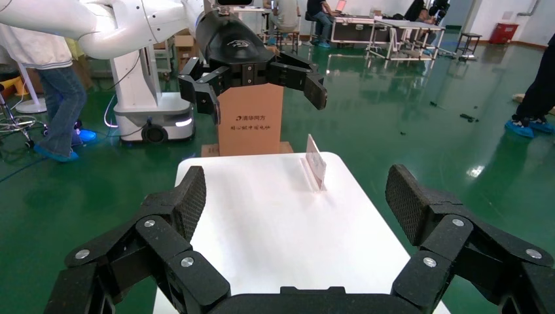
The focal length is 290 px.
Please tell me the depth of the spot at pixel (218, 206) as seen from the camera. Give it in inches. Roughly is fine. Its depth is about 32in.
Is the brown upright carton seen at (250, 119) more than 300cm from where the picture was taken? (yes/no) no
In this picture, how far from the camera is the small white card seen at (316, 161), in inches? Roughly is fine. Looks like 34in.
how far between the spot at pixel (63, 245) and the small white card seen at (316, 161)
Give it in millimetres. They're about 1540mm apart.
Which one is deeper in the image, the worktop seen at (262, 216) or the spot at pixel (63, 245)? the spot at pixel (63, 245)
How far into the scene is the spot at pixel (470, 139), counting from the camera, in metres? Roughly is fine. Looks like 2.71m.
